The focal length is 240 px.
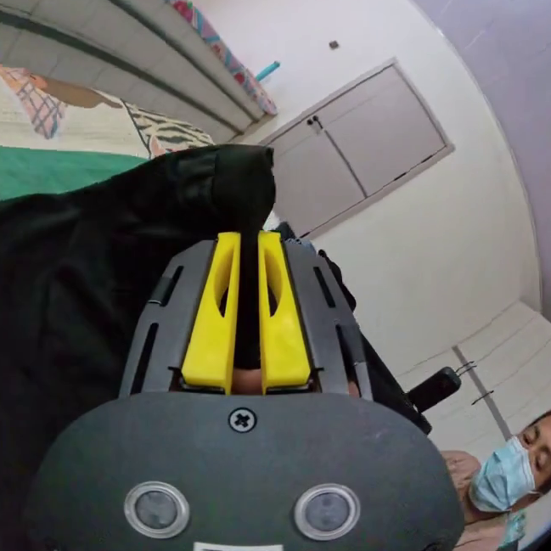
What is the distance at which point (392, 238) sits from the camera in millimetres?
2160

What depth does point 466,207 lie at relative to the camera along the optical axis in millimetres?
1917

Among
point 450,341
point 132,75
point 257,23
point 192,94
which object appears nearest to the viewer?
point 132,75

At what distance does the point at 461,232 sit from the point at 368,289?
3.796ft

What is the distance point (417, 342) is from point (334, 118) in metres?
2.52

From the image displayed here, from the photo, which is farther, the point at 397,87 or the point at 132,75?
the point at 397,87

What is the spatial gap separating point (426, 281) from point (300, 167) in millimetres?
1725

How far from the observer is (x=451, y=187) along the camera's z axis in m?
1.89

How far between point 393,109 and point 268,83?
1242mm

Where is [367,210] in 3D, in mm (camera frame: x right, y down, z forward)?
(884, -596, 2132)

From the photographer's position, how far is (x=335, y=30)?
151.4 centimetres

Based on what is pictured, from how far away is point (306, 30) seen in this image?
1555 mm

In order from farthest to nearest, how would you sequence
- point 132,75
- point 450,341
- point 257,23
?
point 450,341, point 257,23, point 132,75

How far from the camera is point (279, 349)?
74 millimetres

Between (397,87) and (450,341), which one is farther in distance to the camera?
(450,341)

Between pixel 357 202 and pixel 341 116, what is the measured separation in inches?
32.59

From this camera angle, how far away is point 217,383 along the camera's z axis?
0.07m

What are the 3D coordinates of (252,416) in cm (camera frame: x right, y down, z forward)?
(-0.5, 3.5, 5.3)

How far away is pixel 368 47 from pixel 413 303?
2.63m

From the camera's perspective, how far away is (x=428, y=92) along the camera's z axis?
1598mm

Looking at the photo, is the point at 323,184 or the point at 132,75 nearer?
the point at 132,75

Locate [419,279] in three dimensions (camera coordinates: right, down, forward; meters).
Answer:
(1.483, 0.087, 2.233)

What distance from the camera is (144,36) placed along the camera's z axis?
21.12 inches
